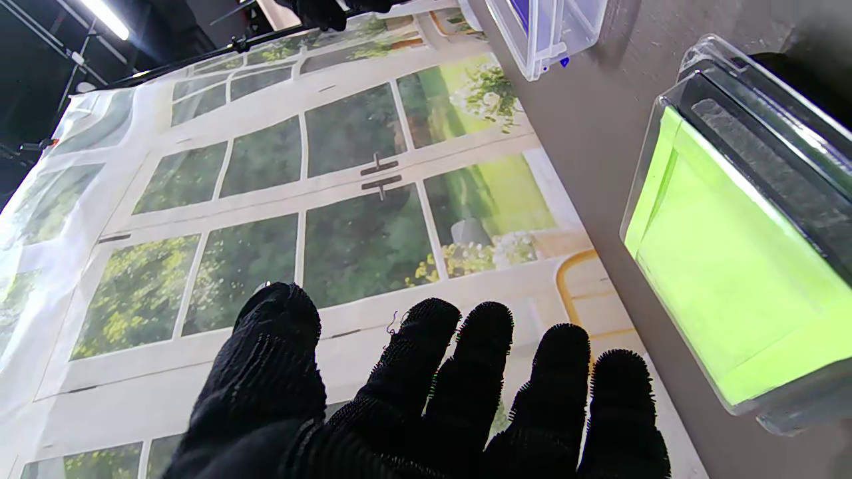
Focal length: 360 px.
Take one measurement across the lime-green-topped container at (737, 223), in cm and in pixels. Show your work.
Real span: about 18.1 cm
Edge pixels: (736, 50), (736, 413)
Apparent span = 413 - 50 = 363 px
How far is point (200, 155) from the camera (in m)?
0.758
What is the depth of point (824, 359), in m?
0.130
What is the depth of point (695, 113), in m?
0.163
